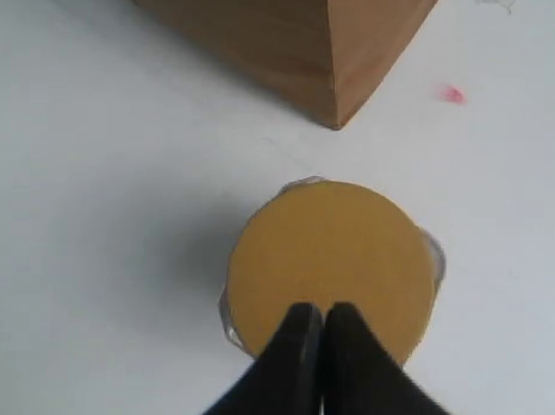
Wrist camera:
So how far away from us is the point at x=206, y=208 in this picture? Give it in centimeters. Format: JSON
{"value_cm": 44.4}
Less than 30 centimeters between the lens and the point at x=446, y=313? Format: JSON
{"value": false}
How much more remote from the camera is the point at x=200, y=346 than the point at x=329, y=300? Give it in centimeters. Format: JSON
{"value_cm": 16.3}
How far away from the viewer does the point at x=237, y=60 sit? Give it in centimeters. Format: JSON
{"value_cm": 40.8}
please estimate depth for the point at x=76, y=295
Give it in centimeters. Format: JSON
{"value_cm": 44.1}
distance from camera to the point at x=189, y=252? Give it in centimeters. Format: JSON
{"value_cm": 43.8}
